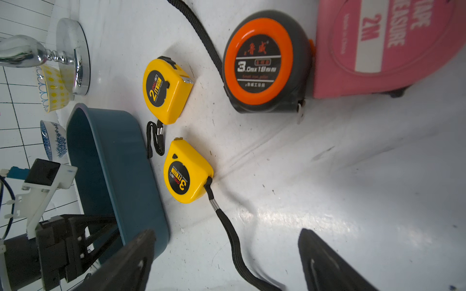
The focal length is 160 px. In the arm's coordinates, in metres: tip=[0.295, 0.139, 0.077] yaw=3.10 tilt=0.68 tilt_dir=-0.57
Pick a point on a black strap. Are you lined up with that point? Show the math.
Black strap: pixel (159, 143)
Going straight down, the gripper lands at: (268, 197)
Error right in the image ≈ -0.152 m
Error up in the image ≈ 0.035 m
Image right, in the arm's axes = (cos(yaw), sin(yaw)) = (cos(3.10), sin(3.10)) = (-0.999, 0.042)
Image up, in the arm's axes = (-sin(yaw), cos(yaw)) = (-0.042, -0.999)
Move = error right × image right + error up × image up = -0.152 × (-0.999, 0.042) + 0.035 × (-0.042, -0.999) = (0.150, -0.041) m
New position = tip + move = (0.295, 0.139) + (0.150, -0.041) = (0.445, 0.098) m
Distance to move = √(0.150² + (-0.041)²) = 0.156 m
Lined up (within 0.02 m)? 0.156 ≥ 0.02, so no
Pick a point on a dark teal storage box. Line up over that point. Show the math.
Dark teal storage box: pixel (115, 180)
Going straight down, the gripper lands at: (268, 197)
Error right in the image ≈ -0.178 m
Error up in the image ≈ -0.005 m (measured parallel to the ground, though from here the point appears above the landing spot)
Image right, in the arm's axes = (cos(yaw), sin(yaw)) = (cos(3.10), sin(3.10)) = (-0.999, 0.042)
Image up, in the arm's axes = (-sin(yaw), cos(yaw)) = (-0.042, -0.999)
Move = error right × image right + error up × image up = -0.178 × (-0.999, 0.042) + (-0.005) × (-0.042, -0.999) = (0.178, -0.002) m
New position = tip + move = (0.295, 0.139) + (0.178, -0.002) = (0.473, 0.137) m
Distance to move = √(0.178² + (-0.002)²) = 0.178 m
Lined up to begin with (within 0.02 m)? 0.178 ≥ 0.02, so no
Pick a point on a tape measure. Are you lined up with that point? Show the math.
Tape measure: pixel (267, 56)
Going straight down, the gripper lands at: (268, 197)
Error right in the image ≈ 0.011 m
Error up in the image ≈ 0.099 m
Image right, in the arm's axes = (cos(yaw), sin(yaw)) = (cos(3.10), sin(3.10)) = (-0.999, 0.042)
Image up, in the arm's axes = (-sin(yaw), cos(yaw)) = (-0.042, -0.999)
Move = error right × image right + error up × image up = 0.011 × (-0.999, 0.042) + 0.099 × (-0.042, -0.999) = (-0.015, -0.098) m
New position = tip + move = (0.295, 0.139) + (-0.015, -0.098) = (0.280, 0.041) m
Distance to move = √((-0.015)² + (-0.098)²) = 0.099 m
Lined up (within 0.02 m)? 0.099 ≥ 0.02, so no
